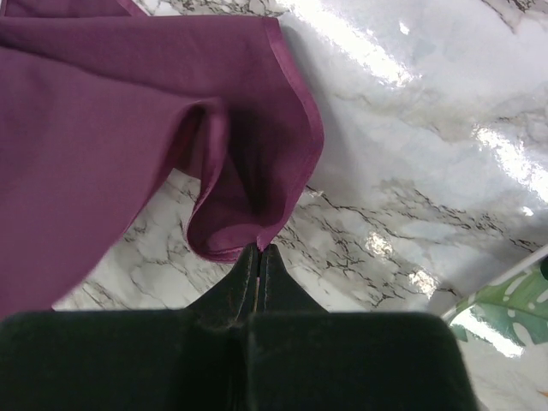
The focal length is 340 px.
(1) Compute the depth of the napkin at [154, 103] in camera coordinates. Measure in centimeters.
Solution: Around 25.5 cm.
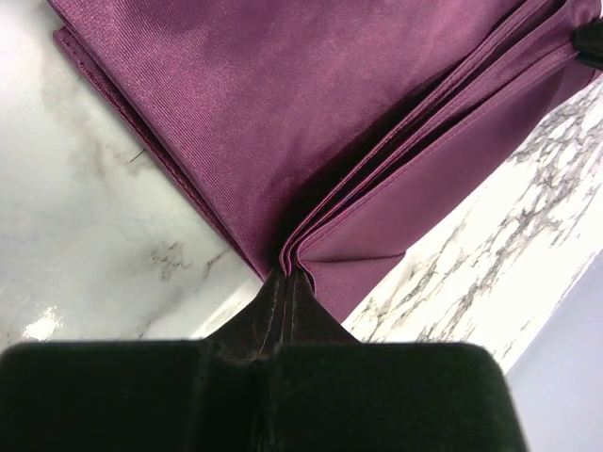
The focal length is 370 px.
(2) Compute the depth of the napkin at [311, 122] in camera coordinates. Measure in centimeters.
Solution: Around 14.6 cm.
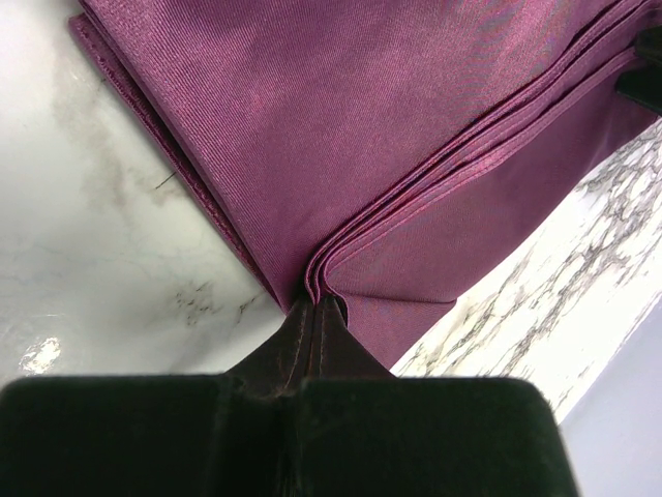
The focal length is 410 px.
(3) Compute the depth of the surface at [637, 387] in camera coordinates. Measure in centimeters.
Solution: Around 55.1 cm.
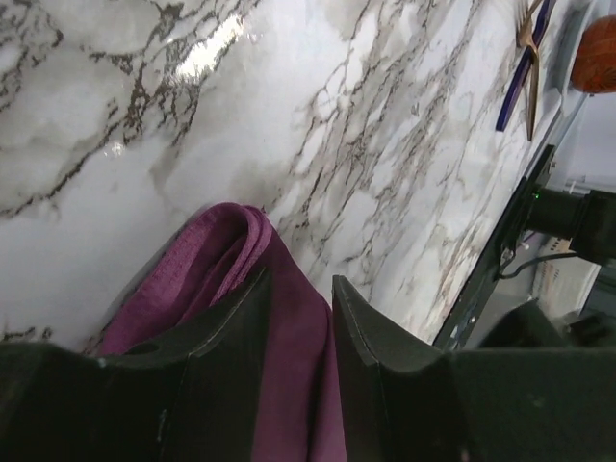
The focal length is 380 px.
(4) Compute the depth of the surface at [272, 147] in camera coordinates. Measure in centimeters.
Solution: Around 14.0 cm.
